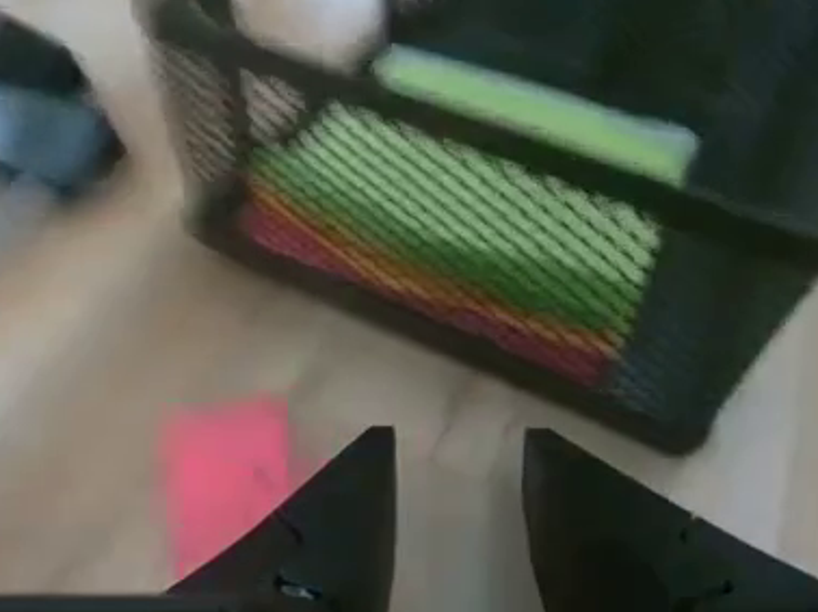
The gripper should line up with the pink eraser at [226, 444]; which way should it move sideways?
Left.
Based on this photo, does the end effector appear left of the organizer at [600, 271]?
Yes.
